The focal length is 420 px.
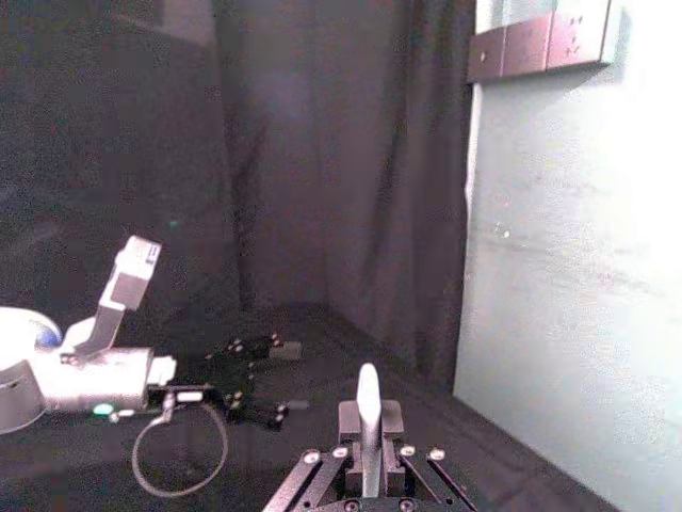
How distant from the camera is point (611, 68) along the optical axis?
0.649 metres

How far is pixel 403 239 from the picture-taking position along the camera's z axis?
94.4 cm

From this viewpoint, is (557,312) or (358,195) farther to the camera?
(358,195)

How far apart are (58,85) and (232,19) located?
12.23 inches

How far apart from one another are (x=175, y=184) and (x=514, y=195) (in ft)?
2.139

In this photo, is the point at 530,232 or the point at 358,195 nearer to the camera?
the point at 530,232

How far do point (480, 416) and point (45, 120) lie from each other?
814 millimetres

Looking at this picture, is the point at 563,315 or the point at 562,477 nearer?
the point at 562,477

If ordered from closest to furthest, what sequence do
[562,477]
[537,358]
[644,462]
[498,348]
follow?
[562,477], [644,462], [537,358], [498,348]

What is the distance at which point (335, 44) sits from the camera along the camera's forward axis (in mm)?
802

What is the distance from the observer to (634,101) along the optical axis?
62.8 centimetres

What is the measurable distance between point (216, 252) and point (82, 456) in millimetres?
442

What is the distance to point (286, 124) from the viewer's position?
822 mm

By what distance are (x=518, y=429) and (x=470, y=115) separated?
2.194ft

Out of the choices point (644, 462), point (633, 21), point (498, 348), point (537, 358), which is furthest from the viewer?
point (498, 348)

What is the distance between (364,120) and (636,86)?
46.0 cm

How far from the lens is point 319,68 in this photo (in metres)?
0.807

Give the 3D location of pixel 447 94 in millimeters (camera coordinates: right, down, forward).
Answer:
(218, -333, 857)

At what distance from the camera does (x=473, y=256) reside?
3.074ft

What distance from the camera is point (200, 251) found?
83.1 centimetres

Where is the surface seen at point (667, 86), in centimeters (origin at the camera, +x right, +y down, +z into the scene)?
(46.5, -24.2, 59.2)

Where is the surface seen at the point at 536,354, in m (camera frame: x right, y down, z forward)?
(0.387, 0.193, 0.825)

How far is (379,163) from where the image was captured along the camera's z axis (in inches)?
35.16
